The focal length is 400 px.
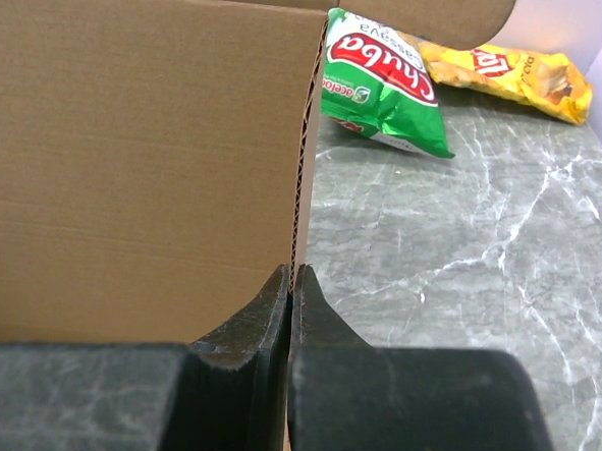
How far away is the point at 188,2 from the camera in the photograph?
0.394 feet

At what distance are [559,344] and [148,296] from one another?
309 mm

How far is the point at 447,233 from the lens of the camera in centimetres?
37.9

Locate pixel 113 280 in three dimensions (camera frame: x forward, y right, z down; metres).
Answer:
(0.206, -0.096, 0.028)

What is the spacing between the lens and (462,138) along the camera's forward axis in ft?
1.561

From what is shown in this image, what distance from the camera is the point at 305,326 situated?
0.088 metres

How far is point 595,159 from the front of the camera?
0.466 m

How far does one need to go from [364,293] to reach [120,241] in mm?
205

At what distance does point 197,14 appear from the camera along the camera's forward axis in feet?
0.400

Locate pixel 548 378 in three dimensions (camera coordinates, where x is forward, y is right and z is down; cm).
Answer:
(29.4, 18.6, 11.5)

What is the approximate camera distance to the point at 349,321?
1.037 feet

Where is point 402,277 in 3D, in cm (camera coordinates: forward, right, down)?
(34.5, 8.8, 4.5)

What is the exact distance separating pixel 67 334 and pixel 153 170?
0.146 m

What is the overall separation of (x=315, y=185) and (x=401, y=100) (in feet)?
0.400

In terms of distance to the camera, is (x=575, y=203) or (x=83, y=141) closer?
(x=83, y=141)

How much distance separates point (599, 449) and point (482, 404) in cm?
33.0

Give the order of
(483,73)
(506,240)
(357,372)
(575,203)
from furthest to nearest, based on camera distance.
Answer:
(483,73), (575,203), (506,240), (357,372)

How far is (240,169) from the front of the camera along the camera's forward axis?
0.507ft

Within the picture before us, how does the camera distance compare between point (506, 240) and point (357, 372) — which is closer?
point (357, 372)

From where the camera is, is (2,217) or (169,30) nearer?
(169,30)

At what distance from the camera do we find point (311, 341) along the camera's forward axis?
80 millimetres

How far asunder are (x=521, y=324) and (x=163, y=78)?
0.320 meters

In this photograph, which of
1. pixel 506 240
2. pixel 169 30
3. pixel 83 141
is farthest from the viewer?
pixel 506 240
